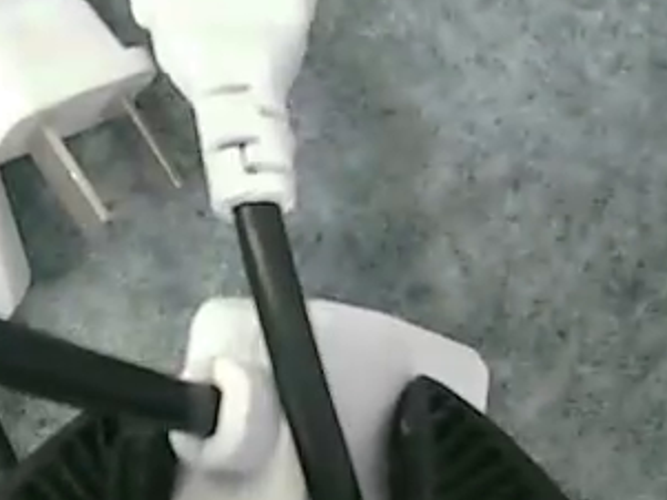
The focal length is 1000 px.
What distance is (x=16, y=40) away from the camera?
14.0 centimetres

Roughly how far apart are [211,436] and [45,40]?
0.213 ft

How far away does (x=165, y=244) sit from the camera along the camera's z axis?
0.519 feet

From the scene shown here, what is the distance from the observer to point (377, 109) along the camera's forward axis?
15.2 centimetres

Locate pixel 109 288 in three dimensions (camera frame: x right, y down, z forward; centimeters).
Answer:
(-3.6, 0.6, 15.9)

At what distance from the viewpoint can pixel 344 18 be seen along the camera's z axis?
0.15m

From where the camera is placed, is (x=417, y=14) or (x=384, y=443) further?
(x=417, y=14)

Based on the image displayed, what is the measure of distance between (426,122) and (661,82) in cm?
3.7

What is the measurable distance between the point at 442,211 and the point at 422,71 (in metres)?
0.02

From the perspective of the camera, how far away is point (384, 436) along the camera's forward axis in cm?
12.2

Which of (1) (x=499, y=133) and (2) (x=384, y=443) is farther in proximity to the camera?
(1) (x=499, y=133)

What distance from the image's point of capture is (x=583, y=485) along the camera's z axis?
6.48 inches

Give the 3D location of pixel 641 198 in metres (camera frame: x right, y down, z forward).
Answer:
(0.048, -0.008, 0.157)

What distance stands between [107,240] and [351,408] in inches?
2.29

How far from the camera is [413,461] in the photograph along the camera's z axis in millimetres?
115

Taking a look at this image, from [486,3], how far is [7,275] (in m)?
0.08

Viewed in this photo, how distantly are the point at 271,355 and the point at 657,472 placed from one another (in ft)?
0.28

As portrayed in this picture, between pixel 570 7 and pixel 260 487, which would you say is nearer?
pixel 260 487

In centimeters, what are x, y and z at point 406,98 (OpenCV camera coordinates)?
(1.1, -2.3, 15.2)

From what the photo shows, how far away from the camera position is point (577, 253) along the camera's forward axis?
158mm

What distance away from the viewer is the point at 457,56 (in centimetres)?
15.1
